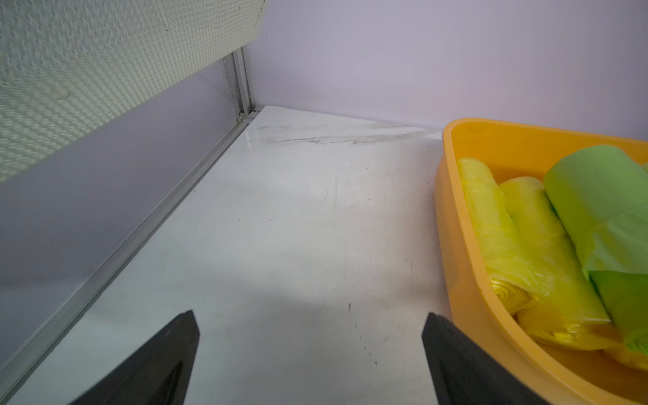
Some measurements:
**Work out how far left or right the yellow roll located at x=490, y=224 is from the claw. (in centimeters) Positive means right.**
+13.1

**Would the yellow roll located at x=490, y=224 remain out ahead of the end effector after it moves 3 centimeters forward? Return a boolean.**
true

